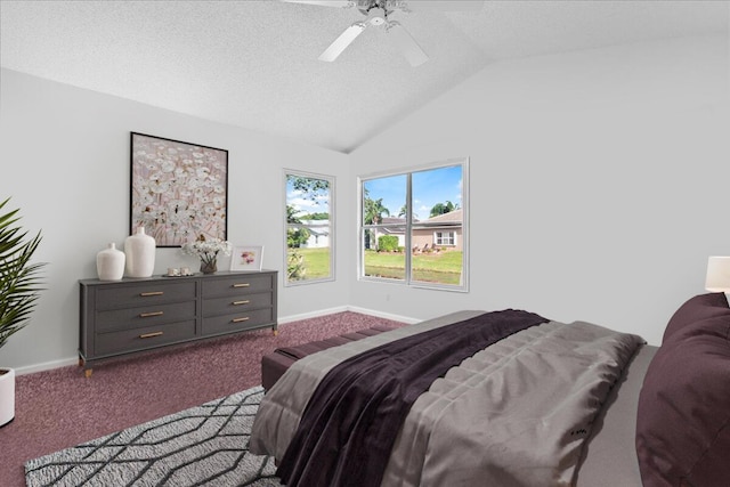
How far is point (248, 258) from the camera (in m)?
4.45
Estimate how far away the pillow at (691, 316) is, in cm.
173.2
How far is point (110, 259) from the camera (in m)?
3.27
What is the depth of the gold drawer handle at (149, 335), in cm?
335.5
